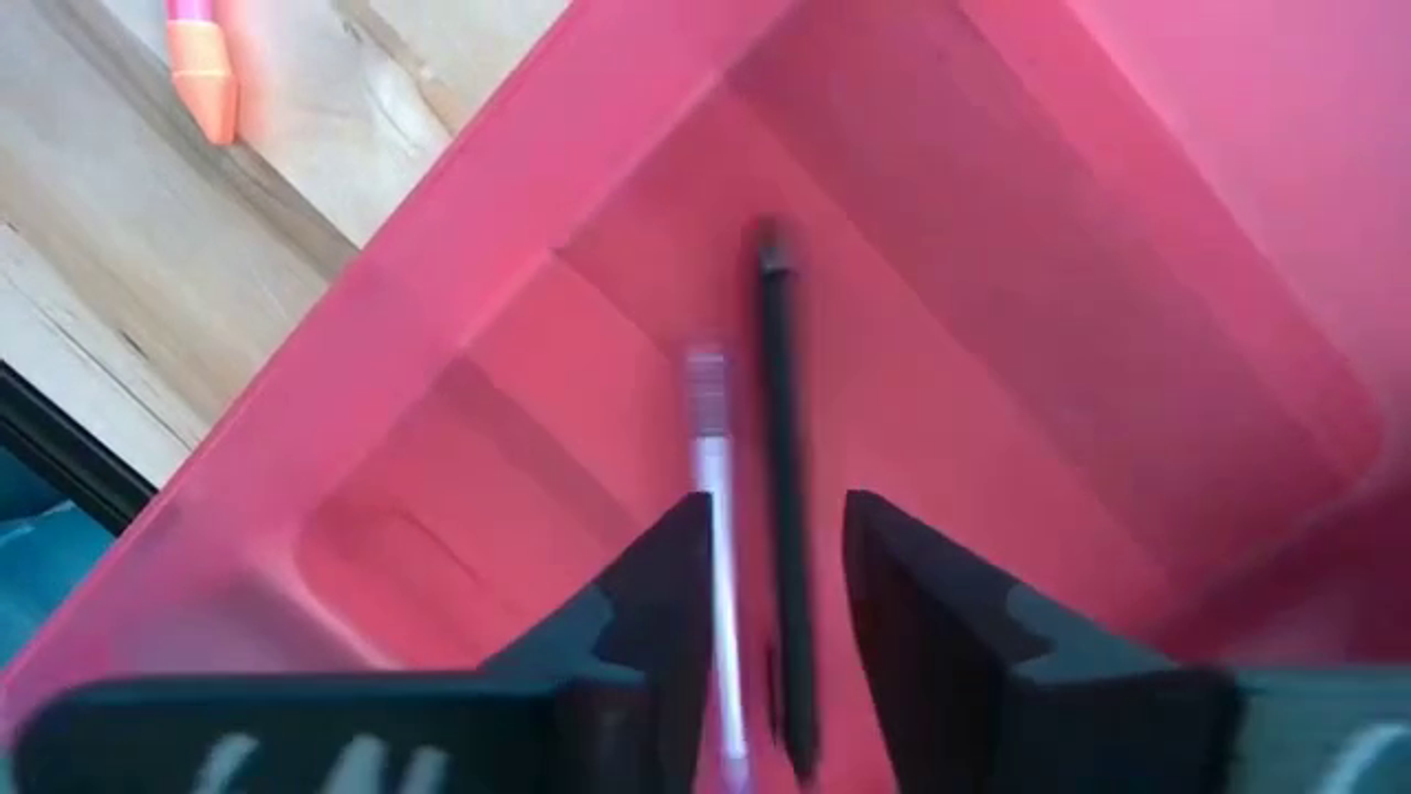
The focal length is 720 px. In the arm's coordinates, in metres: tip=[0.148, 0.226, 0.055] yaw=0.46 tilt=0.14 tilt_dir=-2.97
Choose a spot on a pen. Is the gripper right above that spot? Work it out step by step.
Pen: pixel (777, 276)
Going straight down, the gripper lands at: (802, 393)
Error right in the picture ≈ -0.007 m
Error up in the picture ≈ 0.027 m
Picture right, in the arm's axes = (cos(yaw), sin(yaw)) = (cos(0.46), sin(0.46)) = (0.896, 0.444)
Picture up, in the arm's axes = (-sin(yaw), cos(yaw)) = (-0.444, 0.896)
Move = error right × picture right + error up × picture up = -0.007 × (0.896, 0.444) + 0.027 × (-0.444, 0.896) = (-0.018, 0.021) m
Goal = tip + move = (0.148, 0.226) + (-0.018, 0.021) = (0.130, 0.247) m
Length of the move = √((-0.018)² + 0.021²) = 0.028 m
Lined up (within 0.02 m)? 0.028 ≥ 0.02, so no
